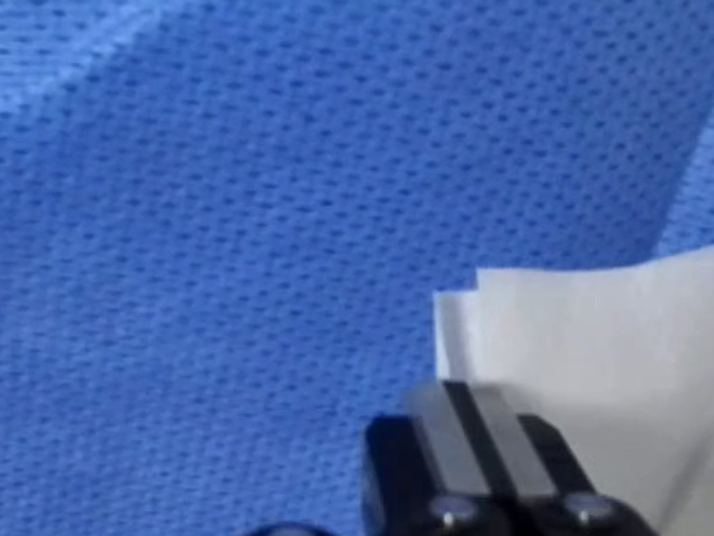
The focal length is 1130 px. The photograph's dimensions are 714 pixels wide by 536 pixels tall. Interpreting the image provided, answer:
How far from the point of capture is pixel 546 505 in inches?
5.22

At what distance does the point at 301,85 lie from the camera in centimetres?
21.6

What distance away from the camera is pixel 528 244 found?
0.247m

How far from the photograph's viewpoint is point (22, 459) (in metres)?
0.243

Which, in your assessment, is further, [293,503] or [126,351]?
[293,503]

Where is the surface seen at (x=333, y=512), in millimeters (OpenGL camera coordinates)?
(-6, -59, -270)

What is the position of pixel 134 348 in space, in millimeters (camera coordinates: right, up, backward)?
(-48, -17, -238)

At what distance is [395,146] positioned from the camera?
22.8 centimetres

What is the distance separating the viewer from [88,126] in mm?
211

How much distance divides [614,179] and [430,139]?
0.042 m

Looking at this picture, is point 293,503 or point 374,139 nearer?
point 374,139

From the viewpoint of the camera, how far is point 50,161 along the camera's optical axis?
0.212 metres

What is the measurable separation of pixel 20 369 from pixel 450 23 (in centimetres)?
11.2

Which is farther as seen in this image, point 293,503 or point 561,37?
point 293,503

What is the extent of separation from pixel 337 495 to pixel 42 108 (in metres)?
0.117

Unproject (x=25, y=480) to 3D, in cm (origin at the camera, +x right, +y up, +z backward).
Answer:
(-7.4, -4.8, -24.5)

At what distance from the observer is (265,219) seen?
0.756 feet

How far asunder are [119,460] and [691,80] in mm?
145

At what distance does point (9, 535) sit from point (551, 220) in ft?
0.455

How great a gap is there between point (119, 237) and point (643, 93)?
0.108 meters

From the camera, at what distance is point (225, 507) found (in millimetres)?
266
